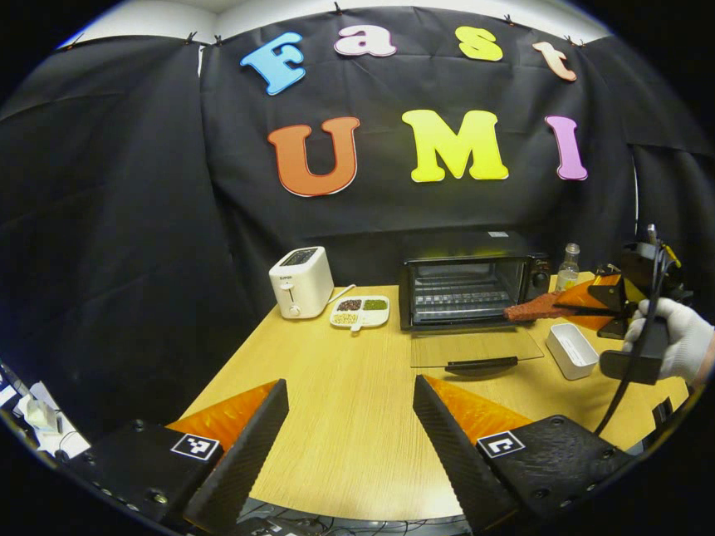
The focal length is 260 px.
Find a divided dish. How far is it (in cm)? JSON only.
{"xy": [360, 311], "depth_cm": 67.3}
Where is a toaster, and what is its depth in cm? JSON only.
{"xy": [301, 281], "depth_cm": 63.2}
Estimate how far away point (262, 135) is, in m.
0.727
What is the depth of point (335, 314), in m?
0.671
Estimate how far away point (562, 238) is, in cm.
74.7
